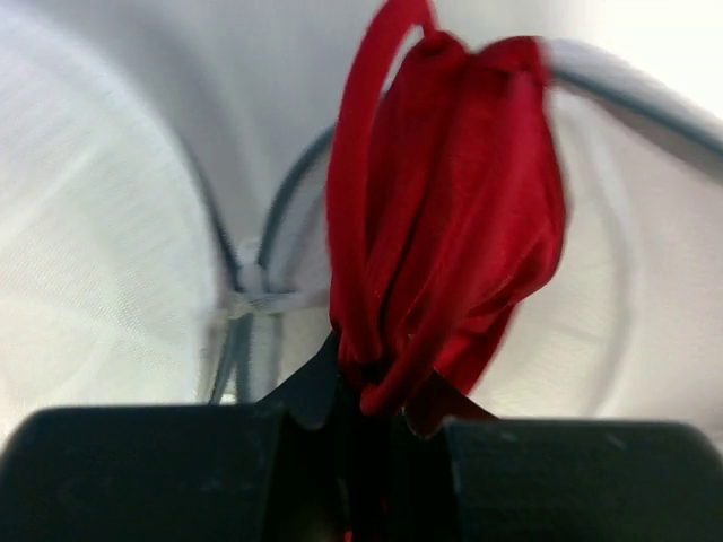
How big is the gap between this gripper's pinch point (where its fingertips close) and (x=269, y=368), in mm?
50

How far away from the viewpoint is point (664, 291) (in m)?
0.248

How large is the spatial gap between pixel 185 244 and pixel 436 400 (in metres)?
0.106

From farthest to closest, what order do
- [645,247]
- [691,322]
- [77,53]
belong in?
1. [691,322]
2. [645,247]
3. [77,53]

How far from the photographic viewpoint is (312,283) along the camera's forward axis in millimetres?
169

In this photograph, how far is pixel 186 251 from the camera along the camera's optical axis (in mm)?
149

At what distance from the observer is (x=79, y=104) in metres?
0.126

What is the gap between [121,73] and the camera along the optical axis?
0.128 m

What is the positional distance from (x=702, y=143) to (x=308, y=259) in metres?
0.206

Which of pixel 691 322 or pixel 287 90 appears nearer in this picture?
pixel 287 90

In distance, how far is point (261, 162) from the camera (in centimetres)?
14.9

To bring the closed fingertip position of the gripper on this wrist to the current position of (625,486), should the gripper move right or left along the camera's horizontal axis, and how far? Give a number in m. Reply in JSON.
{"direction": "right", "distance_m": 0.017}

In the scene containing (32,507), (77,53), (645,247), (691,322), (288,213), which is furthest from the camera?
(691,322)

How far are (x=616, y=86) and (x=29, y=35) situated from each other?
0.695 feet

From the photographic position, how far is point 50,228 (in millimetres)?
133

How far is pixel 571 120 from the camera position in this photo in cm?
18.8

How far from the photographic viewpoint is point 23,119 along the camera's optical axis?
12.3 cm

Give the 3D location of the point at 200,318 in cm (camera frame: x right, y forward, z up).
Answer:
(-6.0, 15.8, -1.7)

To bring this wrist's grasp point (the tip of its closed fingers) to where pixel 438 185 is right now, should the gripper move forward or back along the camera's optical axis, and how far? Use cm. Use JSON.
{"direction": "back", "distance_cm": 2.9}

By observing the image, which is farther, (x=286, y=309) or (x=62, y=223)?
(x=286, y=309)

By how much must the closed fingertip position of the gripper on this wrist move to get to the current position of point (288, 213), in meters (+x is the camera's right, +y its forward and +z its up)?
(-0.029, 0.009, 0.040)

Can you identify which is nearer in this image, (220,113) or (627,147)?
(220,113)

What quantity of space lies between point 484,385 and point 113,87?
19.4 centimetres

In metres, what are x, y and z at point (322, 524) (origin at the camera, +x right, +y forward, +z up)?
(-0.006, 0.055, -0.032)

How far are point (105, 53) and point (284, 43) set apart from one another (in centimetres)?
5.2

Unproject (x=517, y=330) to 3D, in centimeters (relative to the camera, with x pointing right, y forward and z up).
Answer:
(7.3, 21.5, -2.9)

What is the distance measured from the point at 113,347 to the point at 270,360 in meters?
0.055
